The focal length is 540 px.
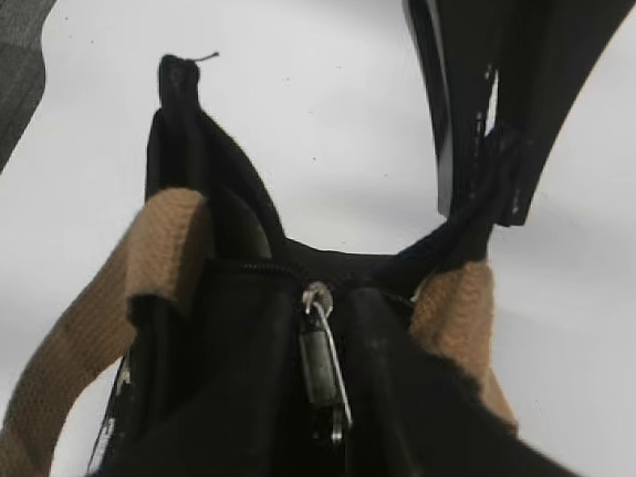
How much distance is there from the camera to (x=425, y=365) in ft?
0.29

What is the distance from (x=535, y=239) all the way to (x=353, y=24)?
0.20 metres

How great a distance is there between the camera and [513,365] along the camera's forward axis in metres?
0.31

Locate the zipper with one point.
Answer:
(263, 268)

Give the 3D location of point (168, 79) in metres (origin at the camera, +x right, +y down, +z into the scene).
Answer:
(-0.039, -0.041, 0.141)

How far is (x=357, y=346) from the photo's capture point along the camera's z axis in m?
0.10

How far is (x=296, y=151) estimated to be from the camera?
0.34m

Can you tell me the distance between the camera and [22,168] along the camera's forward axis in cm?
32.6

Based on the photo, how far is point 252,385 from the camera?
82 millimetres

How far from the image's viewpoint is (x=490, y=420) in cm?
7.3

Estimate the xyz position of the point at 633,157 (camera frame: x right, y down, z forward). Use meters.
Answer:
(0.213, -0.055, 0.365)

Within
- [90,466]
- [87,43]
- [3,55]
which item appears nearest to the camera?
[90,466]

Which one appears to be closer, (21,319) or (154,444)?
(154,444)

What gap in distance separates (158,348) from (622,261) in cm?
30.9

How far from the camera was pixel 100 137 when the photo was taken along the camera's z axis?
1.107ft

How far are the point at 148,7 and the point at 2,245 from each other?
0.19 metres

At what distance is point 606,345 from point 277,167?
22.2cm

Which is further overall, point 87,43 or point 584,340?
point 87,43
